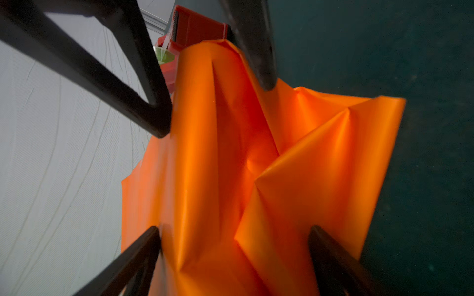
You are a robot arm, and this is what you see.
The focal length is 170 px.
1. Estimate how far the red tape dispenser seen at (197, 28) sits to the left or right of the gripper tips. Give it in inches.
Left 1.6 inches.
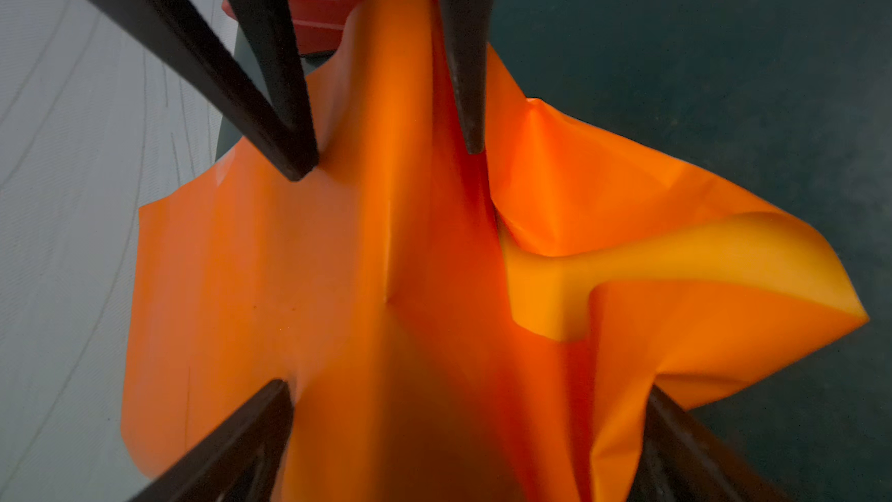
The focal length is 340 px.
2. Estimate how far the paper seen at (344, 281) sits to the left or right of the gripper tips. Give it in inches.
Left 1.1 inches.
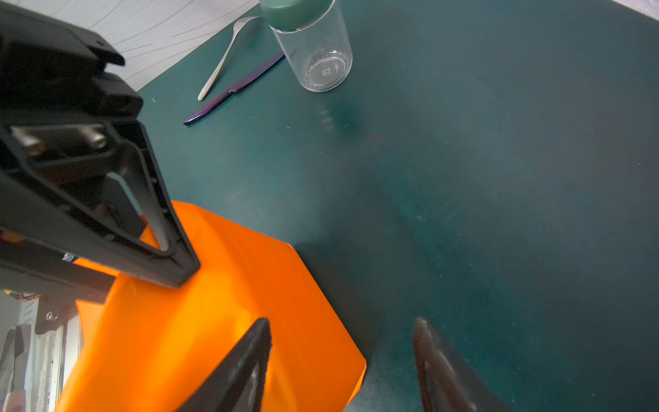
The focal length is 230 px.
3. Estimate how far the wrapping paper seen at (214, 321) sits to the left or right of the gripper tips. Give it in inches.
Left 2.4 inches.
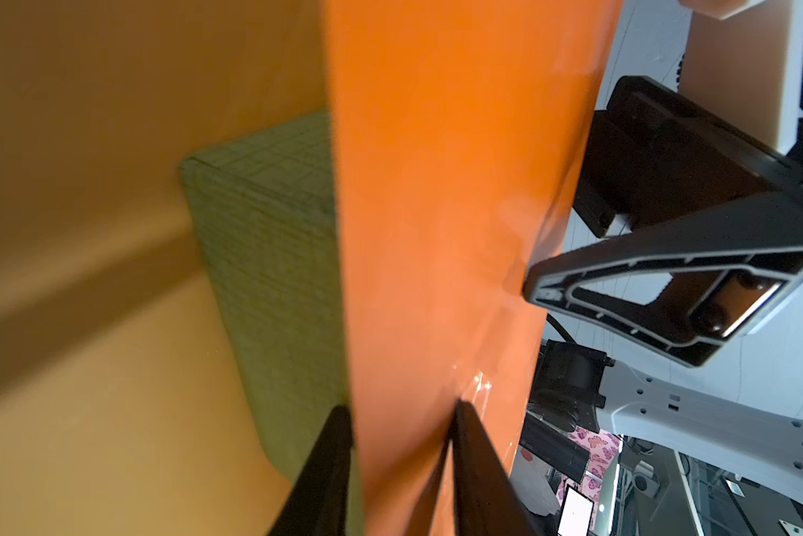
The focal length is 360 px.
4. Estimate how far the gift box seen at (265, 258) sits to the left or right of the gripper tips. Give it in inches.
Left 1.2 inches.
